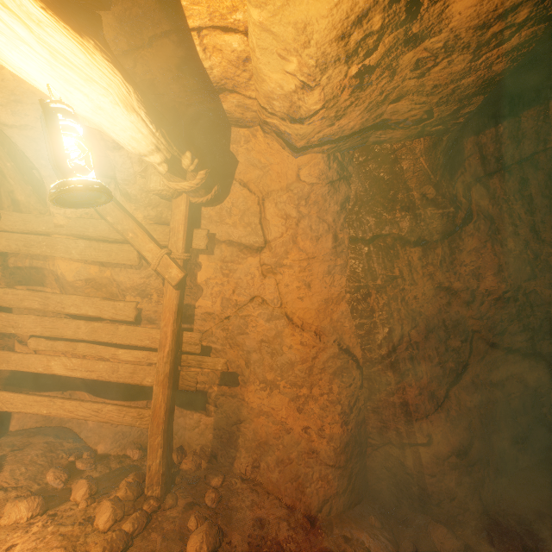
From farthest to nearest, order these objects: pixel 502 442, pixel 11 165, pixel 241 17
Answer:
pixel 502 442, pixel 11 165, pixel 241 17

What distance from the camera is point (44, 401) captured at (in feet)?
11.5

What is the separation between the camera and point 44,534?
280 cm

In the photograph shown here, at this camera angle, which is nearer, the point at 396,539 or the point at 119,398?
the point at 396,539

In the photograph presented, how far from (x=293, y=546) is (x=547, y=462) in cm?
340

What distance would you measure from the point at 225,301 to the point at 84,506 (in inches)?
110

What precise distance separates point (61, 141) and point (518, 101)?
13.7ft

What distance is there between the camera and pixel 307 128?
2.54 m

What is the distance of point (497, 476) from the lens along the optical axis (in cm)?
328

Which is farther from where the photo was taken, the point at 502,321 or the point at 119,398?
the point at 119,398

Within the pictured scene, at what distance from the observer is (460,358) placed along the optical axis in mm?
3576

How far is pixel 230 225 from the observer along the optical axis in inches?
146

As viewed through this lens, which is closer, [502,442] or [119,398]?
[502,442]

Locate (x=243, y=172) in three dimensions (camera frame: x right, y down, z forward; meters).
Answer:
(-0.41, -1.31, 3.52)

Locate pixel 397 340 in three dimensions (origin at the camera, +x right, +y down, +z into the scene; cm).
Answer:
(152, 80, 346)

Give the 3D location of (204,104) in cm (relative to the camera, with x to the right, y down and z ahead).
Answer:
(-72, -172, 278)

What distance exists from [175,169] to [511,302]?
4181 mm

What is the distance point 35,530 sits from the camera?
283 cm

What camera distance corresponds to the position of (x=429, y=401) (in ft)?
11.3

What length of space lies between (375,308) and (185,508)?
3286 mm

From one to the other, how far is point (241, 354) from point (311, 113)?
306cm

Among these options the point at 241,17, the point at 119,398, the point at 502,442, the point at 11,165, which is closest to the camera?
the point at 241,17

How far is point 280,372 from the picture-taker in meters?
3.77
